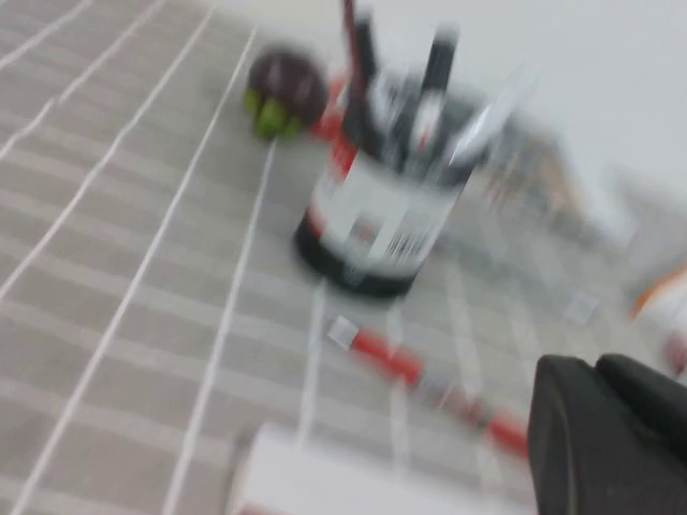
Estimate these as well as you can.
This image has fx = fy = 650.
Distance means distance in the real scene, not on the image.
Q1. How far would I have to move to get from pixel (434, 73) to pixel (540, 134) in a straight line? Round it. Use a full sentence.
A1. The distance from pixel (434, 73) to pixel (540, 134) is 40 centimeters.

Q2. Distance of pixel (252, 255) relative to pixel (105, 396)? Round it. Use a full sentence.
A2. The 3D distance between pixel (105, 396) and pixel (252, 255) comes to 14 centimeters.

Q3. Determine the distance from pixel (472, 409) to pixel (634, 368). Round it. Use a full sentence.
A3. The segment joining pixel (472, 409) and pixel (634, 368) has a length of 26 centimeters.

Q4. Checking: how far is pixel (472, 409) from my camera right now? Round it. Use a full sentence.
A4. The depth of pixel (472, 409) is 36 centimeters.

